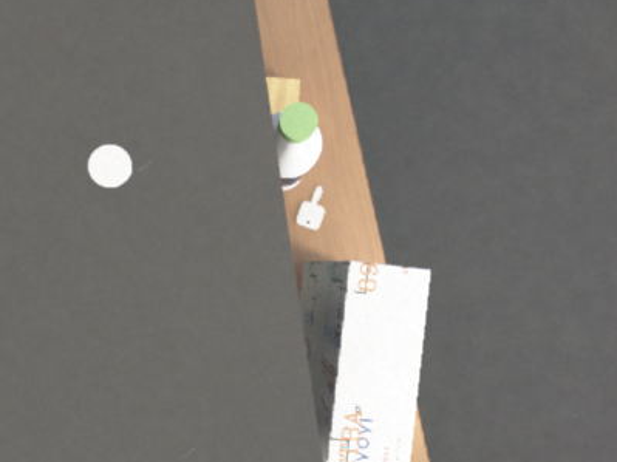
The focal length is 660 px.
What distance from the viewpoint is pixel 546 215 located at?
5.324 ft

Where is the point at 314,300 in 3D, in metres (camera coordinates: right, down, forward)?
(0.004, 0.064, 0.608)

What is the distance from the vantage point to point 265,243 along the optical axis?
0.372 meters

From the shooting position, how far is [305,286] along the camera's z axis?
27.51 inches

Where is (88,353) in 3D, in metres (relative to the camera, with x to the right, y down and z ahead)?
(-0.123, 0.068, 0.359)

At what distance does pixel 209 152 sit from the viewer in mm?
371

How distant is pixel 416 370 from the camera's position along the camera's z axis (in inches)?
17.64

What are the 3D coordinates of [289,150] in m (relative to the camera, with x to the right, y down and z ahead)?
(-0.017, -0.069, 0.565)

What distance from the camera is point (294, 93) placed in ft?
2.346

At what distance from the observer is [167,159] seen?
0.368 meters

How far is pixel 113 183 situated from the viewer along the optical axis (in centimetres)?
36.2

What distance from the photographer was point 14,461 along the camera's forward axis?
35.1 centimetres
